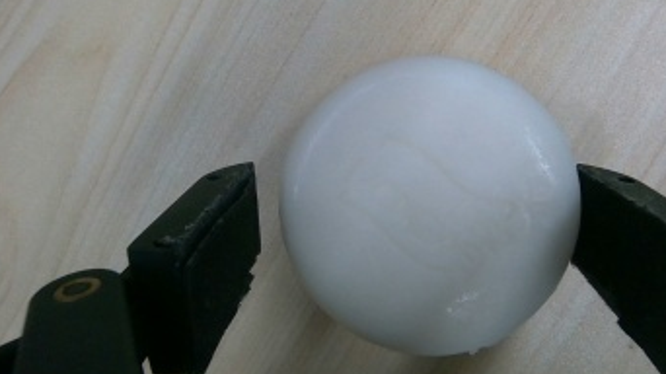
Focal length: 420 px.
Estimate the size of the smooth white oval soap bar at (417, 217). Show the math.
Real size ≈ 6.0 cm
Opposite edges: (326, 309), (535, 100)
Apparent size = √((535 − 326)² + (309 − 100)²) = 296 px
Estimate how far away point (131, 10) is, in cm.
12.5
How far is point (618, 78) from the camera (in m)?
0.117
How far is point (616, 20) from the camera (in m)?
0.117
